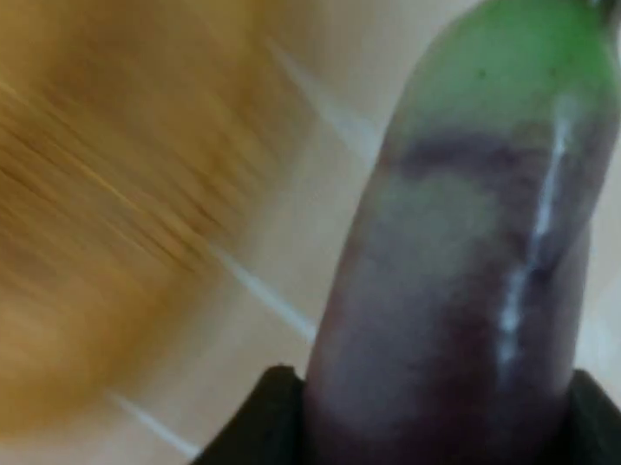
The camera sees point (491, 164) at a depth of 3.9 inches.
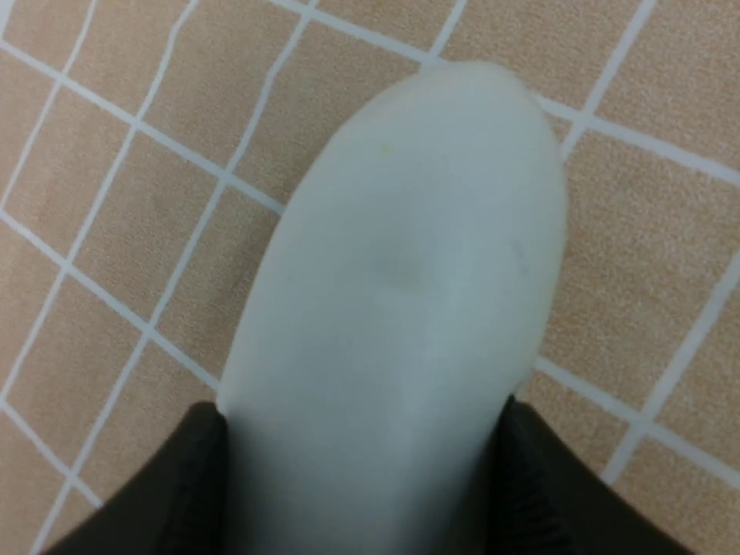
The camera sees point (599, 487) at a depth of 3.5 inches.
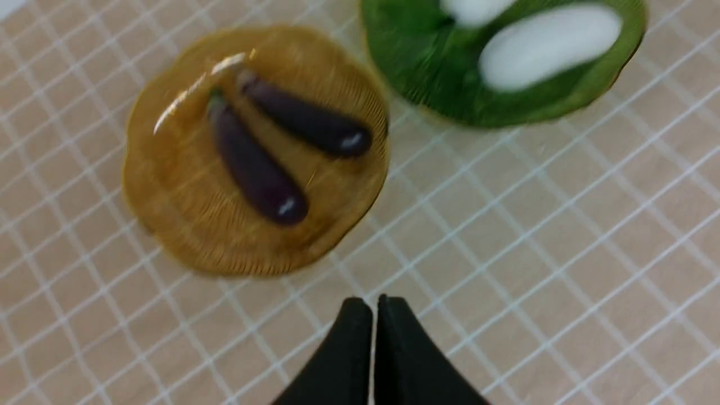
The camera sees point (345, 109) at a depth of 18.7 inches.
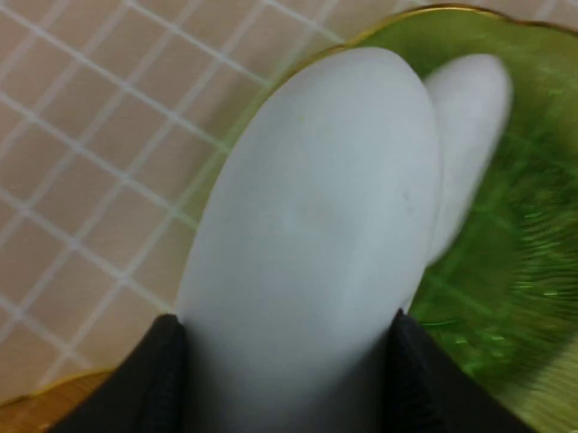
The camera sees point (379, 291) at a depth of 4.2 inches.
